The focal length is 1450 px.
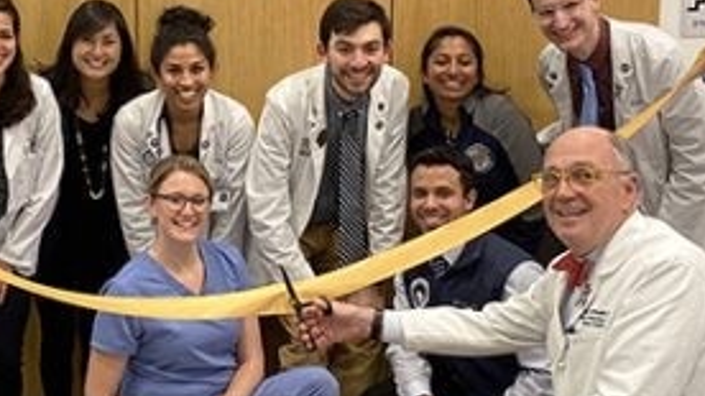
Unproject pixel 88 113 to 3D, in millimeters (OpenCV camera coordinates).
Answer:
(-782, -249, 4272)

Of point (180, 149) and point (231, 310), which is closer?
point (231, 310)

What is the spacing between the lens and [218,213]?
166 inches

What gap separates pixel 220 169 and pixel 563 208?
165 centimetres

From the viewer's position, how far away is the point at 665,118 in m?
3.80

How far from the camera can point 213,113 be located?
415cm

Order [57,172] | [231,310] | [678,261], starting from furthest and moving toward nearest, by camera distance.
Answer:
[57,172] > [231,310] > [678,261]

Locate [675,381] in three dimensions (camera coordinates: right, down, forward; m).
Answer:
(0.58, 0.33, 2.62)

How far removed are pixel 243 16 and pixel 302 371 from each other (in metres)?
1.31

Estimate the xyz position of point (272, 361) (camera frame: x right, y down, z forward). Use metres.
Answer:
(-0.25, 0.52, 4.55)

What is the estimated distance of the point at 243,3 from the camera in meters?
4.56

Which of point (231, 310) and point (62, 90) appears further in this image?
point (62, 90)

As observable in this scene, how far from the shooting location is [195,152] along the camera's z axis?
416 centimetres

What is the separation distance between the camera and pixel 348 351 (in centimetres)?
426

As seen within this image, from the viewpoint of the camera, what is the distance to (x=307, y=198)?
4199 mm

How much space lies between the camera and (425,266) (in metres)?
3.85

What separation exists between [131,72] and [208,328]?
98 centimetres

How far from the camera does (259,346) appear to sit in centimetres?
384

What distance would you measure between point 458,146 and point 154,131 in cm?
88

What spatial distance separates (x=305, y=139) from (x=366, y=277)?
2.84 feet

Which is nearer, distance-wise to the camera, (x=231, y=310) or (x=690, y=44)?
(x=231, y=310)

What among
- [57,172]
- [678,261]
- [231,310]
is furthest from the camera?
[57,172]

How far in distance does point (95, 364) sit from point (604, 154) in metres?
1.54
